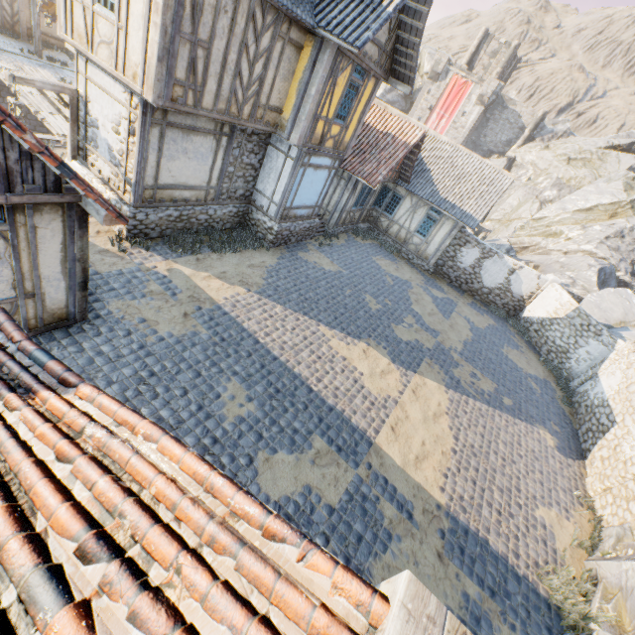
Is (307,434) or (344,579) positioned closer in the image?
(344,579)

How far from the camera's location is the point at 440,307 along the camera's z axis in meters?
16.3

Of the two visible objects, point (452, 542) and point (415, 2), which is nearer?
point (452, 542)

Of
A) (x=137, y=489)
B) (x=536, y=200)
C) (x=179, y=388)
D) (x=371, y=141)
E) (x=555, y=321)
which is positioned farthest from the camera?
(x=536, y=200)

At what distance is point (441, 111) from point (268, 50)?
4540 cm

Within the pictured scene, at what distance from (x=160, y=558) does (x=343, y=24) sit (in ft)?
38.9

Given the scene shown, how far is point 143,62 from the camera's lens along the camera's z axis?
712 centimetres

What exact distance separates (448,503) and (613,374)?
11140 millimetres

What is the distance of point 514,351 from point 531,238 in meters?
16.9

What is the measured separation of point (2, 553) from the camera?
140 centimetres

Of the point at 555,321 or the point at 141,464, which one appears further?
the point at 555,321

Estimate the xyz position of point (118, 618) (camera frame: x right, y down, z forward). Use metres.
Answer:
(-0.81, 1.23, 1.29)

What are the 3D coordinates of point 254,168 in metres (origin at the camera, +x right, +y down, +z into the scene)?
(-2.42, -5.74, 12.20)

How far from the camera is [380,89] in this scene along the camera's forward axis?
47.7m

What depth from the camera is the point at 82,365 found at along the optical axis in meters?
6.28

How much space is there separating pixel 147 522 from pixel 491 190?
20.8 meters

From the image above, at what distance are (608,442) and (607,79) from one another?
10097cm

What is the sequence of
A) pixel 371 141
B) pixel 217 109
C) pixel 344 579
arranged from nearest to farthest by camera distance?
pixel 344 579 → pixel 217 109 → pixel 371 141

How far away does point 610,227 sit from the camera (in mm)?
24859

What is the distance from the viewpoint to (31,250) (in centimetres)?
527

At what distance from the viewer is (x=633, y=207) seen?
29.3 metres

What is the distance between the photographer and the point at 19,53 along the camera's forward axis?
18.0 meters

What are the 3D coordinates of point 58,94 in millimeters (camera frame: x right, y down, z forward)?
(-7118, -6111, 8711)
